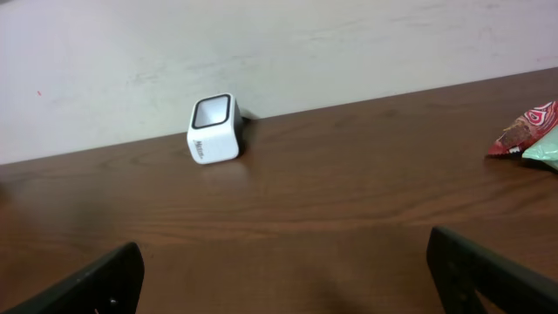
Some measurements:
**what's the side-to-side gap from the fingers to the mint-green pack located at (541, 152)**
Right by 28.3 cm

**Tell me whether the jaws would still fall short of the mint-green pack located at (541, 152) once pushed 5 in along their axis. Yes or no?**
Yes

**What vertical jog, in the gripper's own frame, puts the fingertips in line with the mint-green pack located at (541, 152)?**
Down by 5.0 cm

